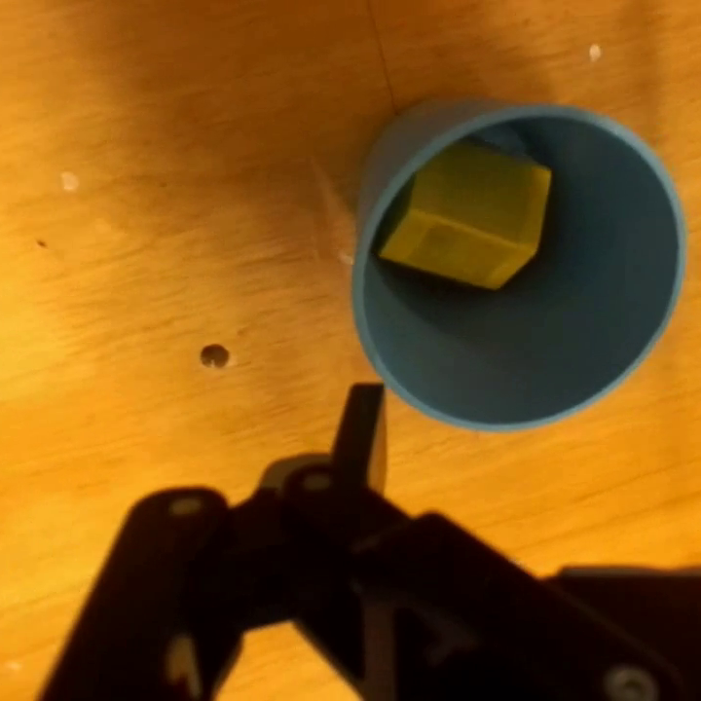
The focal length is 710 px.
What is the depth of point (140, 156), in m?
0.21
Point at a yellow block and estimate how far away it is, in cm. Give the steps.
Position in the image: (469, 213)
Endpoints: (449, 279), (488, 147)
Size in the image = sqrt((488 - 449)^2 + (279 - 147)^2) = 138 px
True size: about 3.8 cm
Distance = focal length * true size / size in the image = 710 * 3.8 / 138 = 19.6 cm
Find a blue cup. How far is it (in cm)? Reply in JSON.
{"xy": [618, 303], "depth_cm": 18.6}
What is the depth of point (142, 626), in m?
0.08
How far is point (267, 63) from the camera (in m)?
0.21
